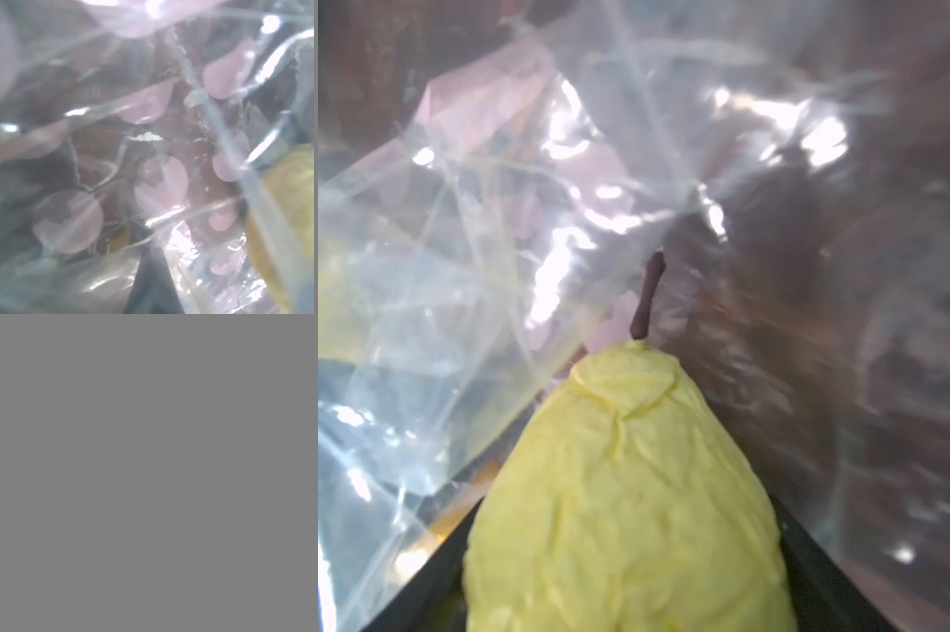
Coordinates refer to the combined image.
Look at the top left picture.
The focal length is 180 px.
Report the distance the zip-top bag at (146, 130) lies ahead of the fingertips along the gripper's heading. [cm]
About 1.0 cm.
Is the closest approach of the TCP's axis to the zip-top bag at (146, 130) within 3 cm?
No
